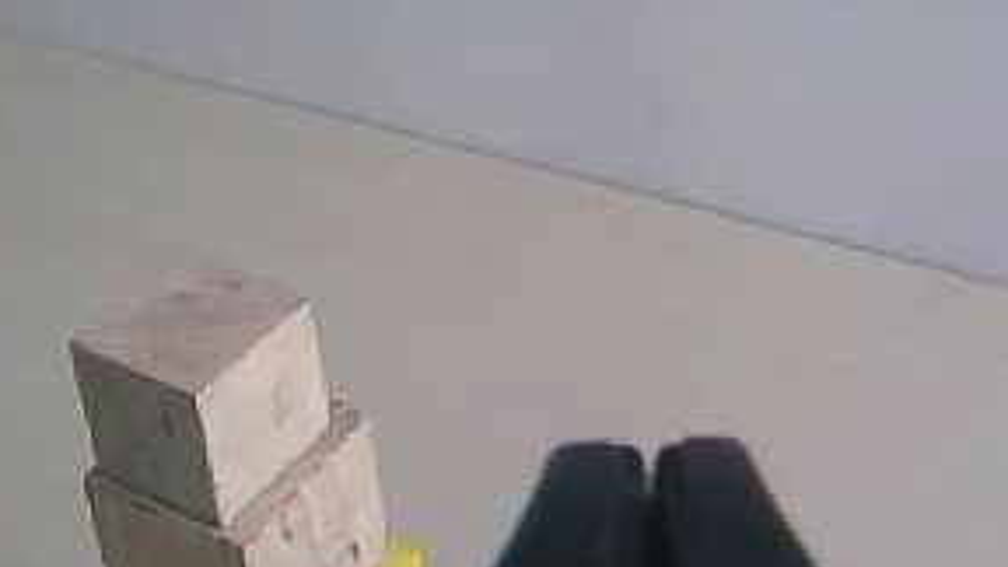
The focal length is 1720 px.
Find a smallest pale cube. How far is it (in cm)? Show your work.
Location: (201, 376)
Opposite edges: (107, 474), (294, 296)
Apparent span = sqrt((294 - 107)**2 + (474 - 296)**2) = 258 px
Actual span ~ 6.0 cm
Distance = focal length * actual span / apparent span = 1720 * 6.0 / 258 = 40.0 cm
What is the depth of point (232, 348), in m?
0.387
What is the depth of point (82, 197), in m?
0.857
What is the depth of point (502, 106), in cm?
86.4
